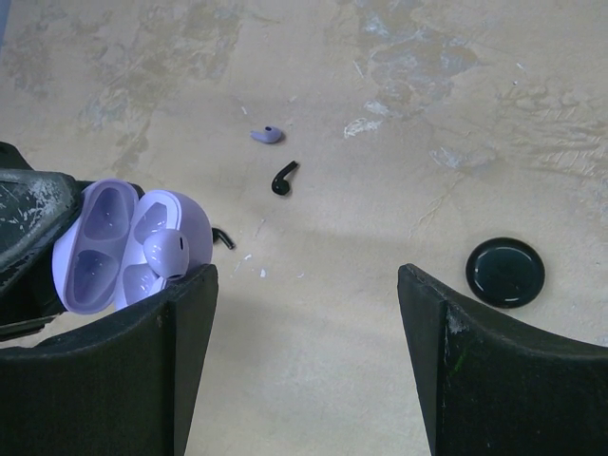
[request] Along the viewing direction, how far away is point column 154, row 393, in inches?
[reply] The camera is 3.5 inches from point column 154, row 393.
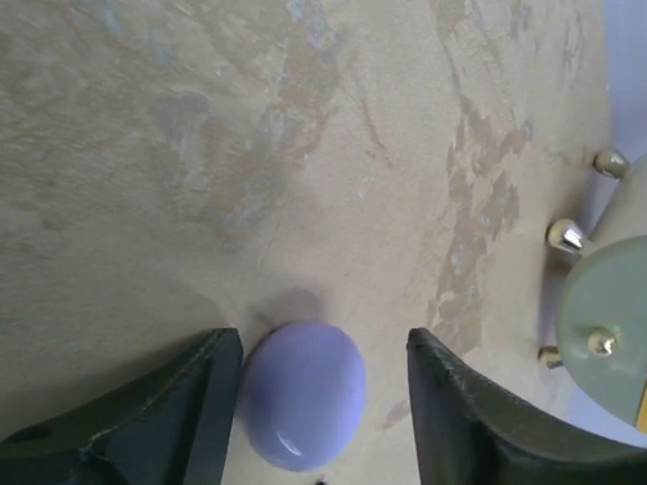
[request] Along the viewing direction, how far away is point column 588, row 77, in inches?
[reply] The camera is 15.2 inches from point column 588, row 77.
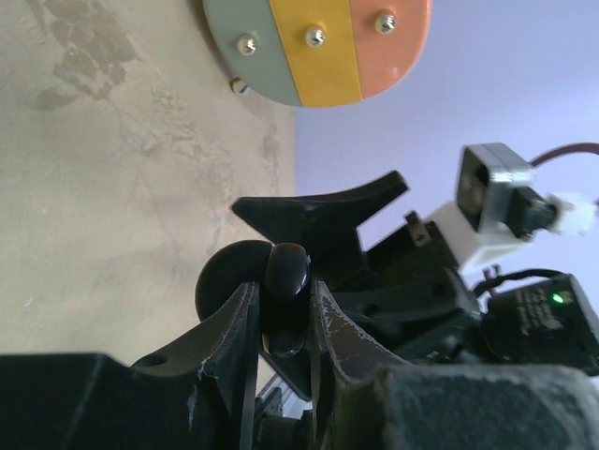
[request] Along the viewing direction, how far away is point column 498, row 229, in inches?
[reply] The camera is 7.9 inches from point column 498, row 229.
